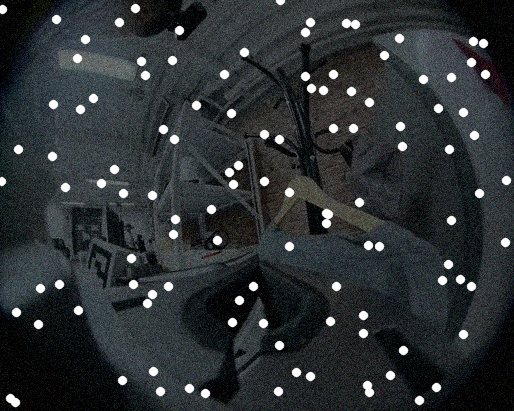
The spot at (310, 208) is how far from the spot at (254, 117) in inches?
approx. 48.9 in
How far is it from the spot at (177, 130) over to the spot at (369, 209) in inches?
approx. 34.4 in
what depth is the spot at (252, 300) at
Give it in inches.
approx. 3.5 in
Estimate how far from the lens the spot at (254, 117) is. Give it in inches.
approx. 44.7 in
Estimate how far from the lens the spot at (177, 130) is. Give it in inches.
approx. 22.1 in
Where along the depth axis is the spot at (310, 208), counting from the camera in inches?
approx. 12.4 in
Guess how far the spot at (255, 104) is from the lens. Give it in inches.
approx. 44.7 in
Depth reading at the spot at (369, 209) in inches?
approx. 7.1 in
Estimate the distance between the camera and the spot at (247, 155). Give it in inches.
approx. 43.5 in
